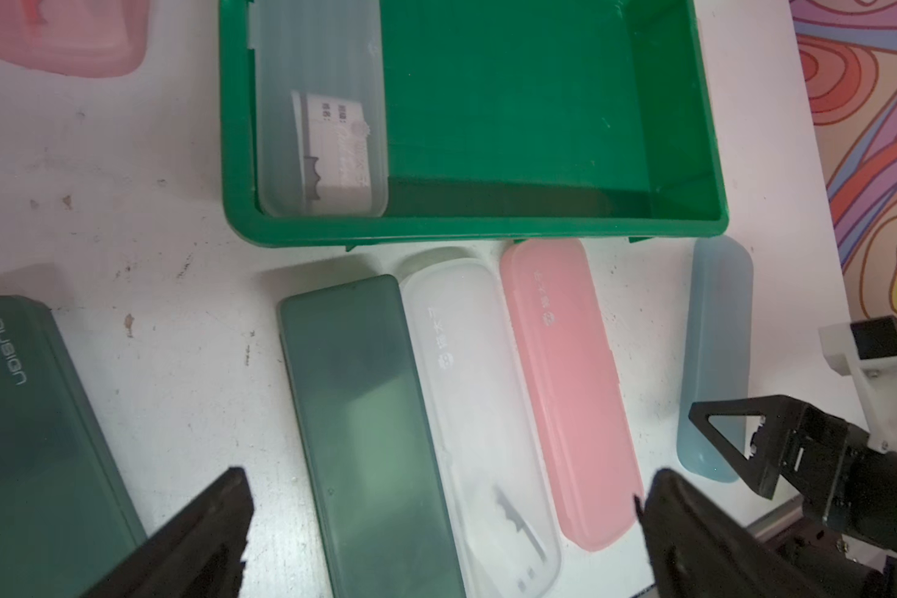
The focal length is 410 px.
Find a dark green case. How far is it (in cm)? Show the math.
Location: (389, 547)
Opposite edges: (310, 477), (434, 450)
Size in pixels = √((434 − 310)² + (477 − 450)²) = 127 px
True size ≈ 6.9 cm
Distance = focal length × true size ÷ size in pixels = 410 × 6.9 ÷ 127 = 22.3 cm
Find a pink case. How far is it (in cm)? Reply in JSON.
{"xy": [568, 362], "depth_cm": 30.2}
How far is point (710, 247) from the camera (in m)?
0.421
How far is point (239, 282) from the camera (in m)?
0.227
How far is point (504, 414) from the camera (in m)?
0.274
